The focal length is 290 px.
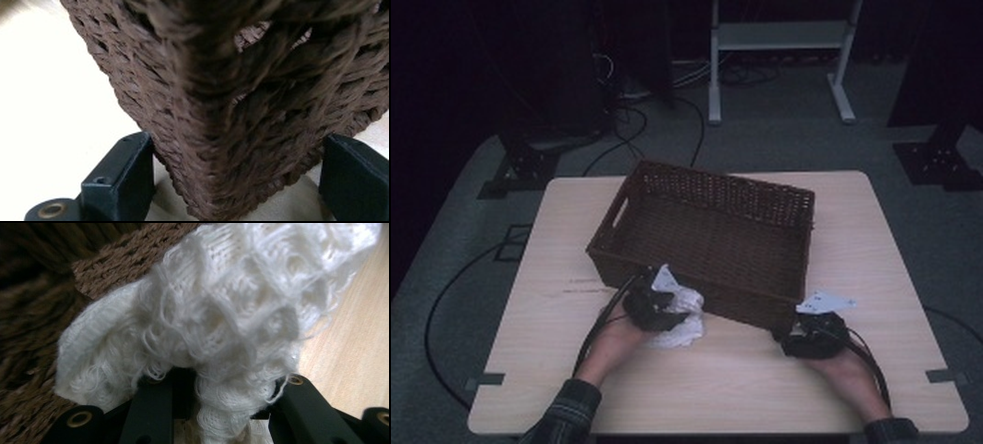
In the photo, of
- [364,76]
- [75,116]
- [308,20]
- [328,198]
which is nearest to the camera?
[308,20]

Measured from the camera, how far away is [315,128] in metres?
0.072

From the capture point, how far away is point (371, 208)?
0.210 ft

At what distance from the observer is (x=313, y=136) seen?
0.249 ft

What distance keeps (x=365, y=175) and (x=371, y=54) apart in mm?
29

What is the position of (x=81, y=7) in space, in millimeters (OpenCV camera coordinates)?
(-29, -27, 79)

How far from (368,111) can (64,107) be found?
118 millimetres

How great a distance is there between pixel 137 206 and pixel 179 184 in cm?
1.4

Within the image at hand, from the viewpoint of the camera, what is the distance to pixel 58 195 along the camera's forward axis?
0.099 m

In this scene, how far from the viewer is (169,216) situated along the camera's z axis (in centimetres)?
9.9

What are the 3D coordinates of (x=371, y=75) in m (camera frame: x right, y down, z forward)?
(0.042, -0.008, 0.067)

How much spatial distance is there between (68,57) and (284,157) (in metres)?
0.114

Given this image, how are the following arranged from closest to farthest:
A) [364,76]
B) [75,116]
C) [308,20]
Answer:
[308,20]
[364,76]
[75,116]

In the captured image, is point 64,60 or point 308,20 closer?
point 308,20

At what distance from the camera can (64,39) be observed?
0.148 metres

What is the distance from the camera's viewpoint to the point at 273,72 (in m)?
0.043

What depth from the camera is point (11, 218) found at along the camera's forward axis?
10.0 cm

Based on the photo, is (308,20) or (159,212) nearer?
(308,20)

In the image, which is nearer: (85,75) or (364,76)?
(364,76)

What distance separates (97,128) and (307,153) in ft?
0.265

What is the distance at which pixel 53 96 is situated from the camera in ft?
0.423

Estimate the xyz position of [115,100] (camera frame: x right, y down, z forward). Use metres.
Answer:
(-0.034, -0.004, 0.126)

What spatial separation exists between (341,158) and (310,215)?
1.23 inches
